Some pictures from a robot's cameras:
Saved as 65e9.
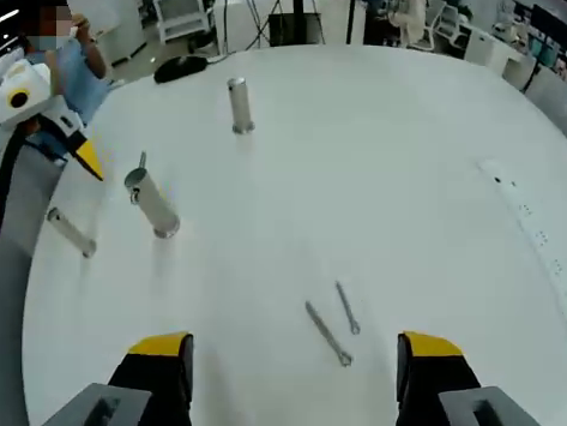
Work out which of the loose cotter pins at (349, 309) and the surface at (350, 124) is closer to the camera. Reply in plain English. From the camera's viewpoint, the closer of the loose cotter pins at (349, 309) and the surface at (350, 124) is the loose cotter pins at (349, 309).
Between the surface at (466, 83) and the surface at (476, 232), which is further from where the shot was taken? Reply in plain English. Of the surface at (476, 232) and the surface at (466, 83), the one farther from the camera is the surface at (466, 83).
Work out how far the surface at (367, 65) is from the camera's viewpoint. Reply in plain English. The surface at (367, 65) appears at a camera distance of 42.2 cm.
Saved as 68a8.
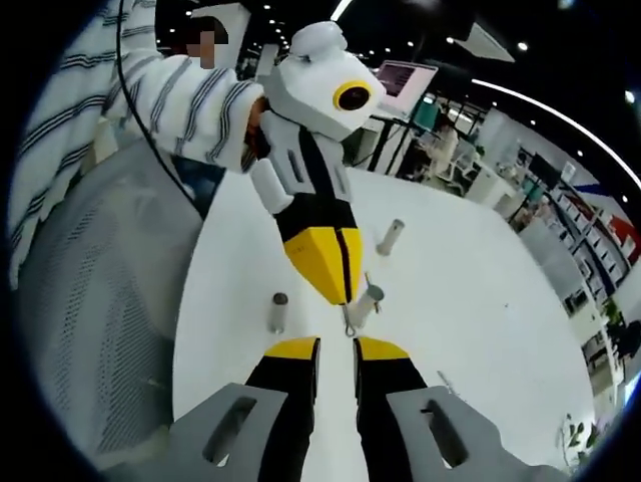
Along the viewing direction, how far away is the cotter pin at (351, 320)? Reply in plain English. The camera is separated from the cotter pin at (351, 320) by 23.3 cm.
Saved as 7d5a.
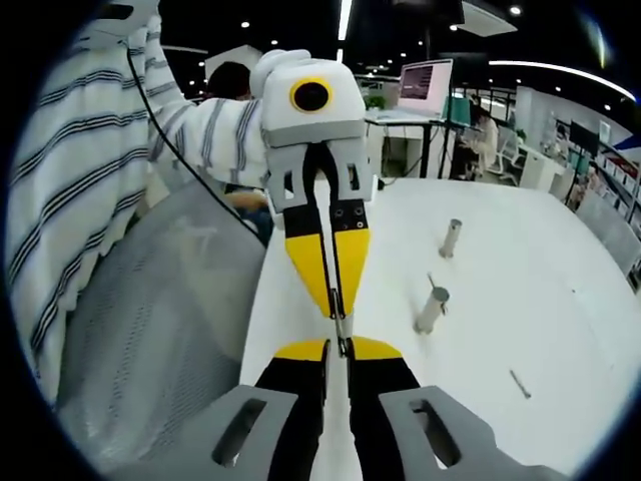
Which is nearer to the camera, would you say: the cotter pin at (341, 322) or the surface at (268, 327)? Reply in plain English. Checking the cotter pin at (341, 322) against the surface at (268, 327), the one with less depth is the cotter pin at (341, 322).
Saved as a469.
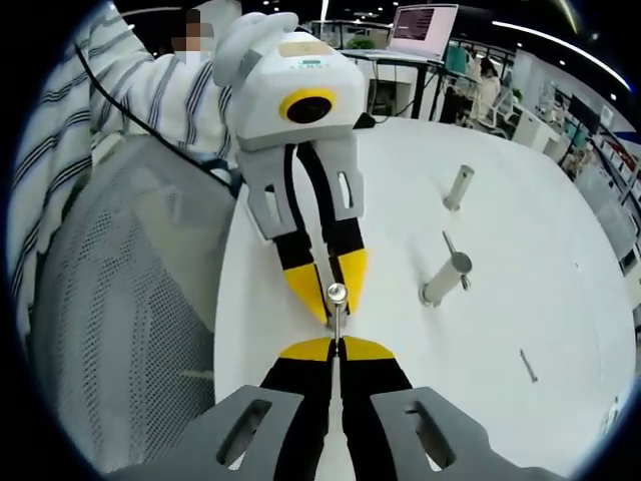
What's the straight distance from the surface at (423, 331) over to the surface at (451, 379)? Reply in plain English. The 3D distance between the surface at (423, 331) and the surface at (451, 379) comes to 5.6 cm.
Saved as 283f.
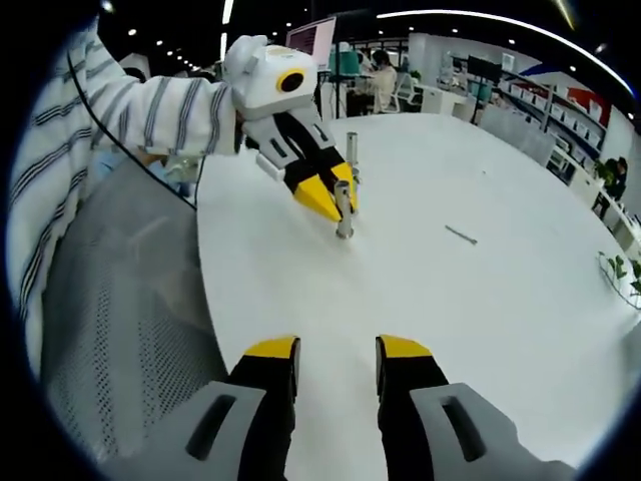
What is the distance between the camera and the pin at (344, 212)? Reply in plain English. In camera coordinates, the pin at (344, 212) has a depth of 19.1 cm.
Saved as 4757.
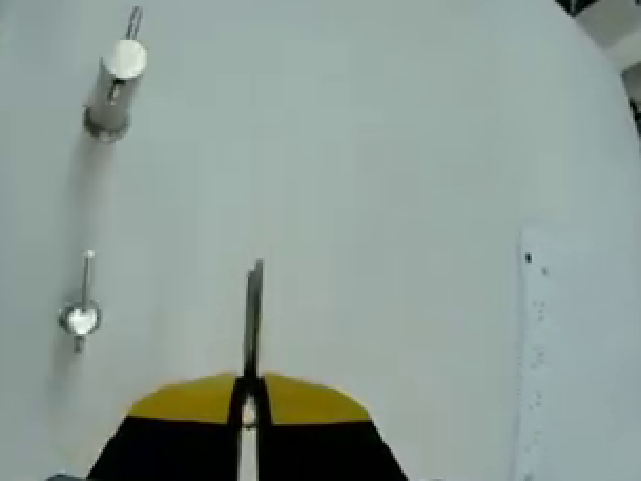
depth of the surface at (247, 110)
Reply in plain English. Measured from the camera, the surface at (247, 110) is 25.8 cm away.
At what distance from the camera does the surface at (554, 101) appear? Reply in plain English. The estimated depth of the surface at (554, 101) from the camera is 51.2 cm.
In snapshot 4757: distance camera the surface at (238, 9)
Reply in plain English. The distance between the lens and the surface at (238, 9) is 26.9 cm.
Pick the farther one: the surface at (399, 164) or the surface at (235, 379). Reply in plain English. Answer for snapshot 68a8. Of the surface at (399, 164) and the surface at (235, 379), the one farther from the camera is the surface at (399, 164).
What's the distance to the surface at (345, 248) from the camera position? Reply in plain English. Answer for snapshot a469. The scene depth at the surface at (345, 248) is 14.1 cm.
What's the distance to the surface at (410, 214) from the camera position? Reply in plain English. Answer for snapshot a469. The camera sees the surface at (410, 214) at a depth of 25.0 cm.
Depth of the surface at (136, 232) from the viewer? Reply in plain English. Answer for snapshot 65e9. The surface at (136, 232) is at a depth of 20.7 cm.
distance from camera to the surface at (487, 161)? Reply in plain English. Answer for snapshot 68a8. The distance from the camera to the surface at (487, 161) comes out to 376.4 cm.
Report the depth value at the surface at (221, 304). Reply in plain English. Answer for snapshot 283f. The range from the camera to the surface at (221, 304) is 19.6 cm.
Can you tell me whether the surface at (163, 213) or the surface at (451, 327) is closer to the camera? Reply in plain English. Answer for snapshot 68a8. Between the surface at (163, 213) and the surface at (451, 327), the one more in the foreground is the surface at (163, 213).
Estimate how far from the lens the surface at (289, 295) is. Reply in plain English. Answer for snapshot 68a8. Relative to the camera, the surface at (289, 295) sits at a depth of 24.8 cm.
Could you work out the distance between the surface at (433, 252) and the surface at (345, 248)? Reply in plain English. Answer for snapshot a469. From the surface at (433, 252) to the surface at (345, 248) it is 12.8 cm.
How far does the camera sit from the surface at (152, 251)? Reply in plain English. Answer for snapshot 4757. Relative to the camera, the surface at (152, 251) sits at a depth of 21.3 cm.
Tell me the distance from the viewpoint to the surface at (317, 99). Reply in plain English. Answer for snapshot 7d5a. From where the picture was taken, the surface at (317, 99) is about 11.3 cm away.
